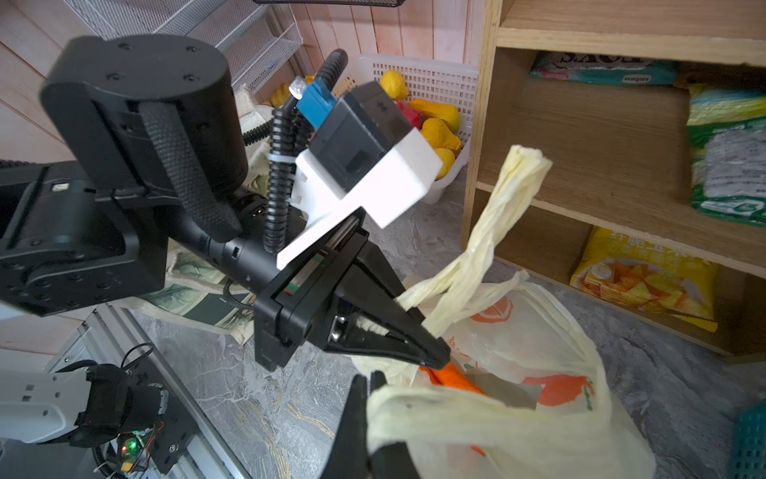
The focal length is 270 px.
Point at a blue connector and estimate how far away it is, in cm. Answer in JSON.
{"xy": [317, 103], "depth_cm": 11.0}
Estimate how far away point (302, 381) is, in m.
0.424
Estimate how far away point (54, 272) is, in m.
0.137
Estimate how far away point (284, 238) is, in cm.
14.3
